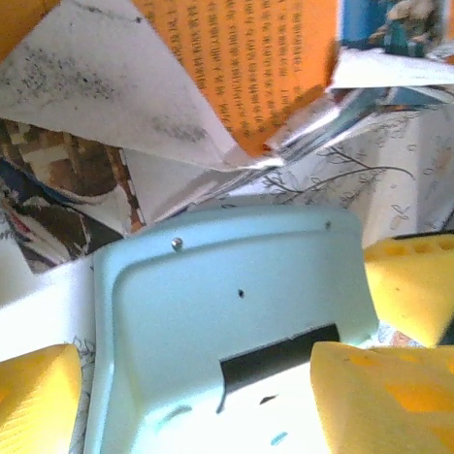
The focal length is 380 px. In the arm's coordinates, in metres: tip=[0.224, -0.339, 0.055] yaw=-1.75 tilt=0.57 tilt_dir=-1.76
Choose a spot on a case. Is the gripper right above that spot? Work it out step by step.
Case: at (224, 308)
Where the gripper would land: (157, 314)
Offset right in the picture ≈ 0.021 m
Offset up in the picture ≈ -0.005 m
Picture right, in the arm's axes = (cos(yaw), sin(yaw)) = (cos(-1.75), sin(-1.75)) = (-0.178, -0.984)
Picture up, in the arm's axes = (-sin(yaw), cos(yaw)) = (0.984, -0.178)
Move = offset right · picture right + offset up · picture up = 0.021 · (-0.178, -0.984) + (-0.005) · (0.984, -0.178) = (-0.009, -0.020) m
New position = tip + move = (0.224, -0.339) + (-0.009, -0.020) = (0.215, -0.359) m
Length of the move = √((-0.009)² + (-0.020)²) = 0.022 m
Lined up (within 0.02 m)? 0.022 ≥ 0.02, so no
